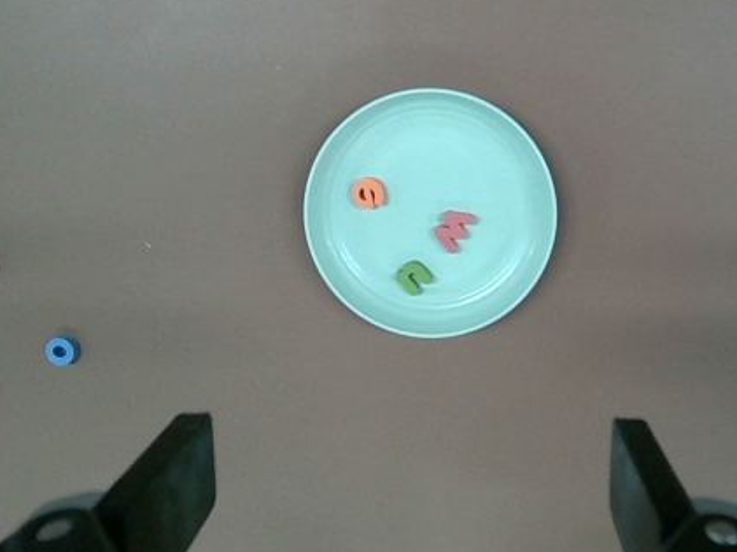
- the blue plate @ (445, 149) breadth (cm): 20
